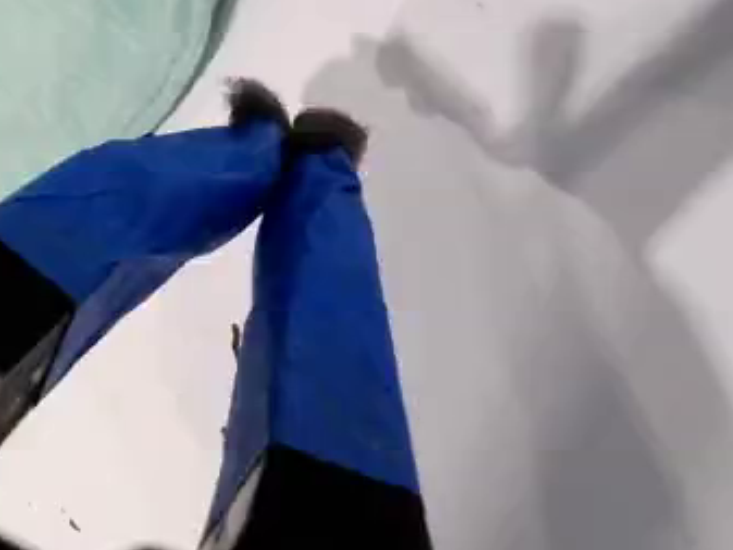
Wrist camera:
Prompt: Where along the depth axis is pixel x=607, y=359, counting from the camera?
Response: 15.8cm

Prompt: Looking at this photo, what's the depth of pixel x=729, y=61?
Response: 13.4cm

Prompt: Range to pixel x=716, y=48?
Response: 13.4cm

